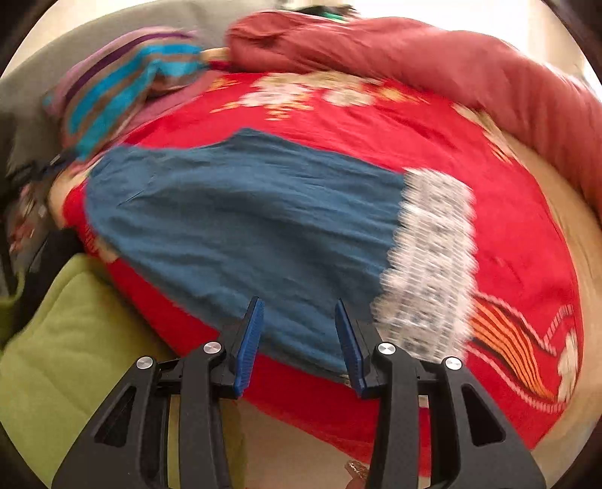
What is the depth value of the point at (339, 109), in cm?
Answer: The camera is 37.7 cm from the point at (339, 109).
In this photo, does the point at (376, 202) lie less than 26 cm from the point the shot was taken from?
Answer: yep
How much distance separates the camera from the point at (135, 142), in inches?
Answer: Looks like 16.1 in.
